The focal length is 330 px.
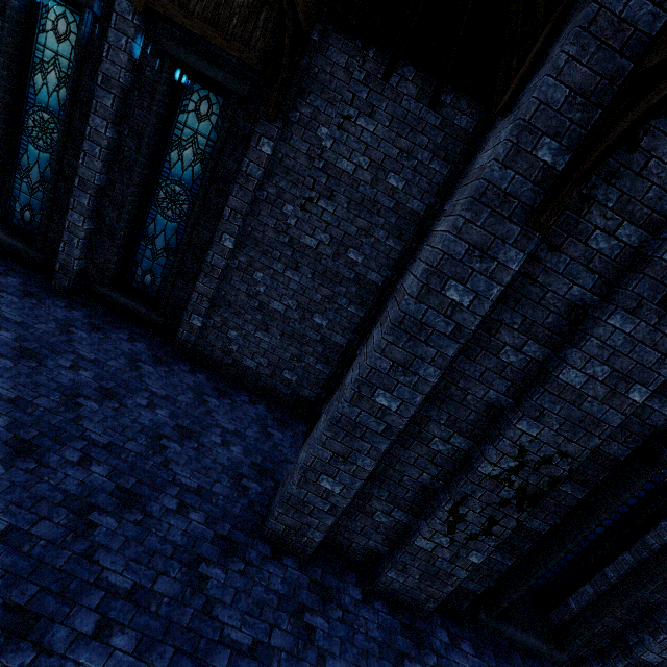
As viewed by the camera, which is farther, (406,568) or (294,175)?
(294,175)

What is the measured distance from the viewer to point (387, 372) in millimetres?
3920

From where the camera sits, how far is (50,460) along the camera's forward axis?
4.45 m

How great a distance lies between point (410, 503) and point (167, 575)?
3.24 meters

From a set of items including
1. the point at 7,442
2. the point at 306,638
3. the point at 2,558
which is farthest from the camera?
the point at 7,442

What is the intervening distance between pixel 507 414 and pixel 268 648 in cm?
394

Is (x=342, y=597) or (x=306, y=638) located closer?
(x=306, y=638)

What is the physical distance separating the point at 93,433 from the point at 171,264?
404 cm

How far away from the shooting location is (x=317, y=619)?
14.3 ft

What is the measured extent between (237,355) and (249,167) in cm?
398

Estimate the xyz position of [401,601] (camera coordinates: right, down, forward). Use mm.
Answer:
(1036, 4074, 5062)

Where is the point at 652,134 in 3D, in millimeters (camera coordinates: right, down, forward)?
(3059, -1901, 3193)

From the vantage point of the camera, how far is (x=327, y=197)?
646cm

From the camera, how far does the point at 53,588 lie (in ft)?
11.2

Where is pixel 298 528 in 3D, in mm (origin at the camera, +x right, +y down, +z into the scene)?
(-504, 2822, 4816)

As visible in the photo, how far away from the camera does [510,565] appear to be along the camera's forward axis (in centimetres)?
500

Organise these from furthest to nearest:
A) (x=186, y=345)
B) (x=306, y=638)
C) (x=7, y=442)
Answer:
(x=186, y=345) → (x=7, y=442) → (x=306, y=638)

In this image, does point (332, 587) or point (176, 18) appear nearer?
point (332, 587)

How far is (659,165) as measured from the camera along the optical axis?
3262 mm

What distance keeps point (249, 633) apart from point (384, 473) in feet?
7.92

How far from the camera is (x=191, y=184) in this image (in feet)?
23.2

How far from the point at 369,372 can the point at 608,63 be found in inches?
139

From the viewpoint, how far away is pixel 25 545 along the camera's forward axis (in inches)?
141
